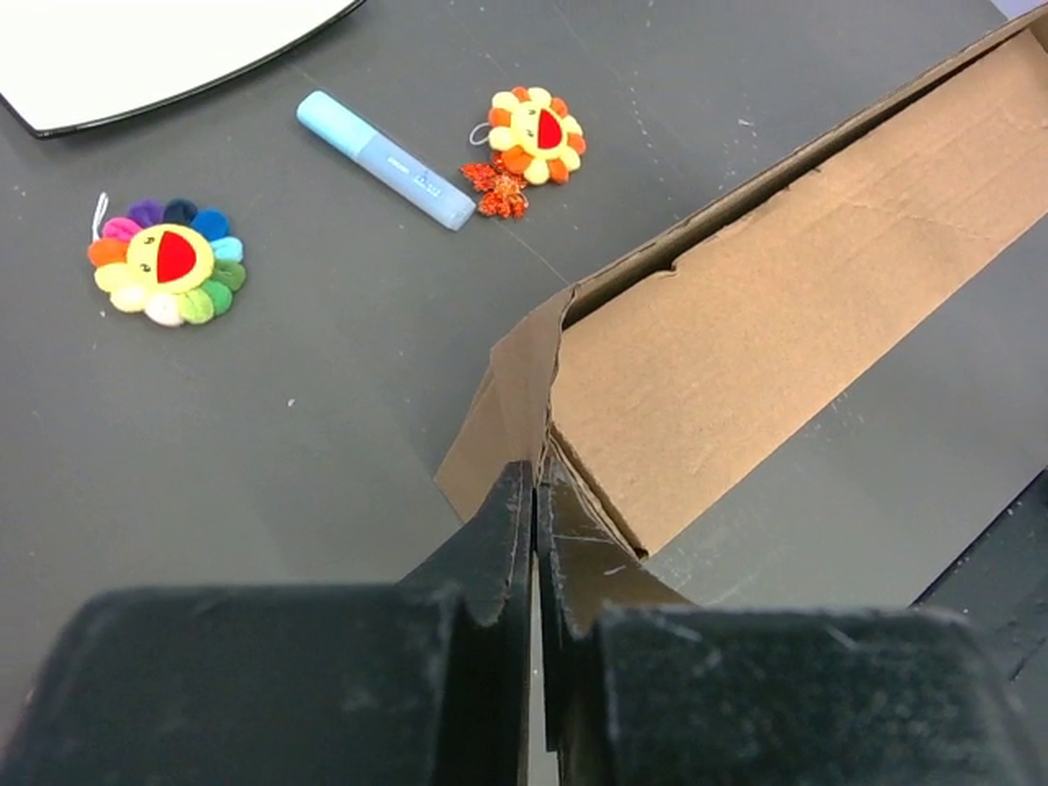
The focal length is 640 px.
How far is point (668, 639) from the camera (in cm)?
3.2
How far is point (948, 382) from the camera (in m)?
0.425
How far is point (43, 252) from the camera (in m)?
0.331
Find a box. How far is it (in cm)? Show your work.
Pixel: (664, 375)
Edges: (705, 208), (855, 379)
Size in the image = √((855 − 705)² + (379 − 208)²) = 227 px
Real size ≈ 6.6 cm
Distance from the camera = focal length × real size ÷ size in the image = 640 × 6.6 ÷ 227 = 18.6 cm
